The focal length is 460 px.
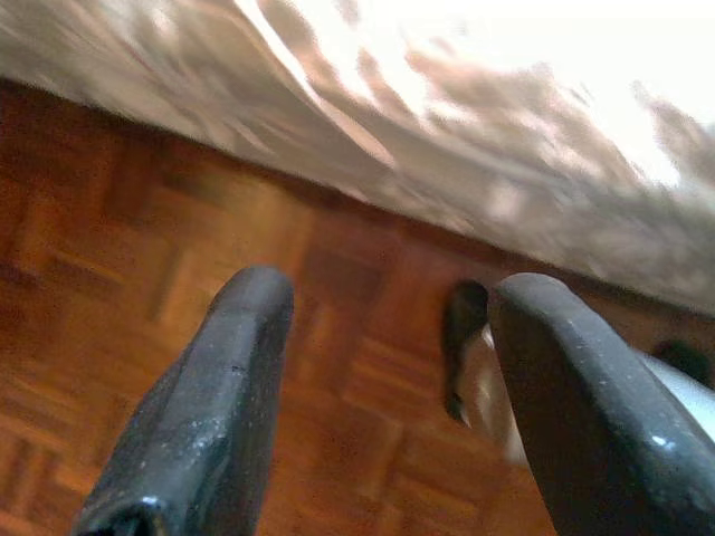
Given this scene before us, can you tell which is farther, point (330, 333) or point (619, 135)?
point (330, 333)

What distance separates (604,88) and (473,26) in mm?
83

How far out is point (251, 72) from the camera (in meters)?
0.285

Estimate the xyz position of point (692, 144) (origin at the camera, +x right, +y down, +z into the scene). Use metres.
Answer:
(0.196, -0.072, 0.257)

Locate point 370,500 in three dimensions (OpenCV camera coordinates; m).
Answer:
(0.021, 0.364, 0.692)

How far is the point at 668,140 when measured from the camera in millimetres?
258

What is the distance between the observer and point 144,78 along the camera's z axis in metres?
0.337

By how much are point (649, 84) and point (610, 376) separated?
25.4 cm

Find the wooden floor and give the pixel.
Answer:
(135, 257)

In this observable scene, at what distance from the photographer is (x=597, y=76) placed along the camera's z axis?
0.249 metres

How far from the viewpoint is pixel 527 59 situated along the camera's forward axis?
0.819 ft

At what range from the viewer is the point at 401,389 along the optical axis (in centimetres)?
68.6

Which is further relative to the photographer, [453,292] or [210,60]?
[453,292]

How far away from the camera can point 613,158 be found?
0.271m

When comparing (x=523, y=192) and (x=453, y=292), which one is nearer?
(x=523, y=192)

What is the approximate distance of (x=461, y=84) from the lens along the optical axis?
26.2cm

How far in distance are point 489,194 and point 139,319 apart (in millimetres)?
605

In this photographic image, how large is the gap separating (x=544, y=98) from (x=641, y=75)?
52mm
